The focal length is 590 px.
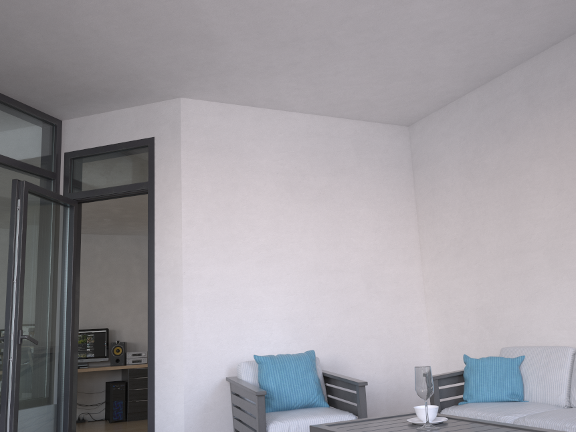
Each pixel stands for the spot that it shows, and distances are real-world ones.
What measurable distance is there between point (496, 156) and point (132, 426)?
224 inches

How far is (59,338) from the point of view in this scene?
187 inches

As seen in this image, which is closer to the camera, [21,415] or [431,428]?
[431,428]

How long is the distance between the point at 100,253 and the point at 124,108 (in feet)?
14.9

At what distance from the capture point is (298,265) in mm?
5048

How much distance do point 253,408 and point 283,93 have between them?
2495 millimetres

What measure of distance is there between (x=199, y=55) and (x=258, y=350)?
7.59 feet

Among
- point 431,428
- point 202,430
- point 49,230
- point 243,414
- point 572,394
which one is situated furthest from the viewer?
point 49,230

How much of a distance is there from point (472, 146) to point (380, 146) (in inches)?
37.5

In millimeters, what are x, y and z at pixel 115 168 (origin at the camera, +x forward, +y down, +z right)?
(5050, -398, -1454)

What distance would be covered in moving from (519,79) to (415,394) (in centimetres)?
283

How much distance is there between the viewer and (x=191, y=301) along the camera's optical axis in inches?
181

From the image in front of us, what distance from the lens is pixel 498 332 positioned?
4.67 meters

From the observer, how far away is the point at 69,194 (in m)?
5.14

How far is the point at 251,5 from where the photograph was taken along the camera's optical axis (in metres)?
3.59

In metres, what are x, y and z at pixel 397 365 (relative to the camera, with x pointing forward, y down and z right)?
(5.26, 1.33, 0.98)

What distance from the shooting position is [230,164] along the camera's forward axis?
498cm

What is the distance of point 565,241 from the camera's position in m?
4.12

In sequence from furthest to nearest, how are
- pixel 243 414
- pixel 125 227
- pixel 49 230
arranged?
pixel 125 227 → pixel 49 230 → pixel 243 414

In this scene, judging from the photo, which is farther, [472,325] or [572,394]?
[472,325]

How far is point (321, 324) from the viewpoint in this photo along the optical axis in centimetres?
503

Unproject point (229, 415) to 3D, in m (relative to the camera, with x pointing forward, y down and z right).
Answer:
(4.56, 1.52, -0.44)
